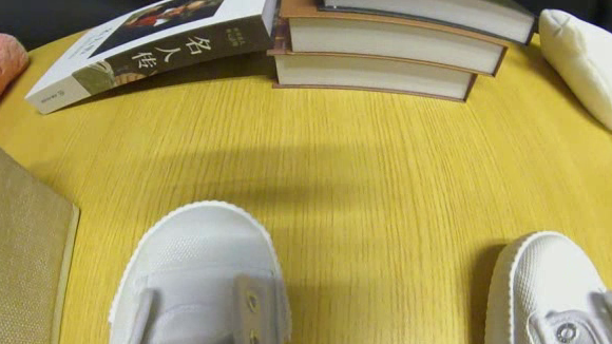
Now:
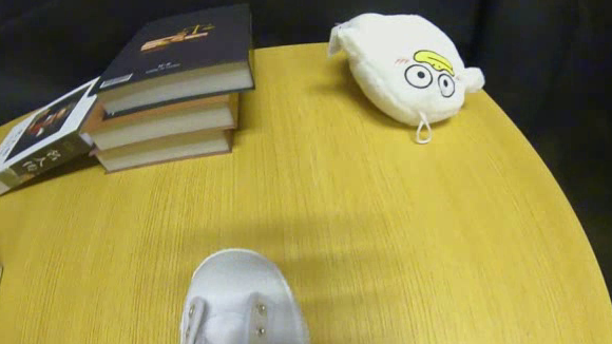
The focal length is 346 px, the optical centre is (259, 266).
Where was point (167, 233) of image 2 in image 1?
[421, 190]
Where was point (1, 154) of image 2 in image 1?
[79, 52]
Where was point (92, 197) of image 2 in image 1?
[258, 116]
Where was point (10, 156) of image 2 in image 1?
[100, 50]
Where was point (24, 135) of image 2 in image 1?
[123, 29]
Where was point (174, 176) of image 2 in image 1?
[401, 112]
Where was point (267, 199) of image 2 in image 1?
[532, 174]
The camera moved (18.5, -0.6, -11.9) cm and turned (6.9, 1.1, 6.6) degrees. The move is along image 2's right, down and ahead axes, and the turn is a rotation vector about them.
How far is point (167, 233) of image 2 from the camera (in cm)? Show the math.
Same point in image 1: (421, 190)
Lens distortion: too large to triangulate
Depth by eye: about 32.9 cm
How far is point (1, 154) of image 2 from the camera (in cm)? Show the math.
Same point in image 1: (79, 52)
Lens distortion: too large to triangulate
Depth by eye: about 42.5 cm
